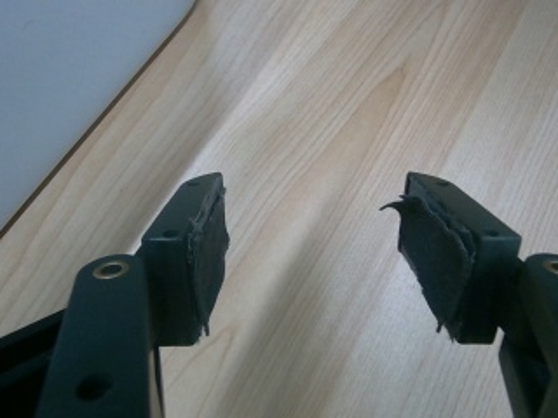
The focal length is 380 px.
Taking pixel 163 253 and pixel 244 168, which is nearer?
pixel 163 253

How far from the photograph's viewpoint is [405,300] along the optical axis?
0.146 meters

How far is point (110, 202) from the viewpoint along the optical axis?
15.4 centimetres

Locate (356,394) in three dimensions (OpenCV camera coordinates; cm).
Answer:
(2.8, 6.6, 13.4)

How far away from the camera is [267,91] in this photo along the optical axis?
0.175m

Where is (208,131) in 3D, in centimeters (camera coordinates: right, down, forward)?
(-3.1, -3.4, 16.7)

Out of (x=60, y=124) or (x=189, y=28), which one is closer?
(x=60, y=124)

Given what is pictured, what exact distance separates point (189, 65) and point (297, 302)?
11.9 centimetres

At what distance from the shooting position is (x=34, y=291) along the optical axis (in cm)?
14.2

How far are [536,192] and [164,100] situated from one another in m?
0.170

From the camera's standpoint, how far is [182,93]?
0.567ft

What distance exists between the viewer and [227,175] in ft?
0.526

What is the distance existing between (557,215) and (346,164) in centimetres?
9.4

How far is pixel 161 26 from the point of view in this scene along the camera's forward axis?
0.167m

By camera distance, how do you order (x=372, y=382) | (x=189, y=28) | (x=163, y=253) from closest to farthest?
(x=163, y=253)
(x=372, y=382)
(x=189, y=28)

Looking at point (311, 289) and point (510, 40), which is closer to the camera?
point (311, 289)

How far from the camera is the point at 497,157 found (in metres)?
0.169

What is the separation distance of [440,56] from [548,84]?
5.5 cm

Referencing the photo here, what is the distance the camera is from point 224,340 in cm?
13.9

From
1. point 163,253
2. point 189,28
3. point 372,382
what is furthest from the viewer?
point 189,28

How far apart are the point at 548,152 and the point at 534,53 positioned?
5.7 cm

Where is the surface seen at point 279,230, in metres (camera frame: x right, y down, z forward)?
(0.000, 0.009, 0.153)

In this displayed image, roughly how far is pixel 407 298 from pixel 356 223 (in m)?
0.035
